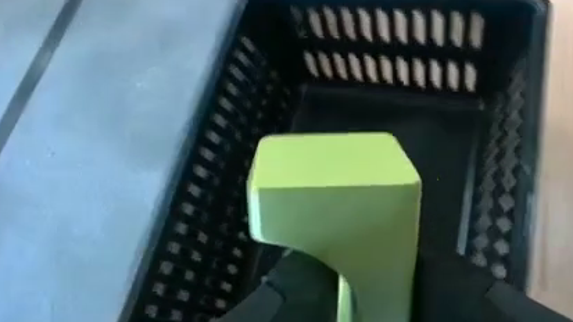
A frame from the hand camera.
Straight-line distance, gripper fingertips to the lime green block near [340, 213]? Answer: 1.4 inches
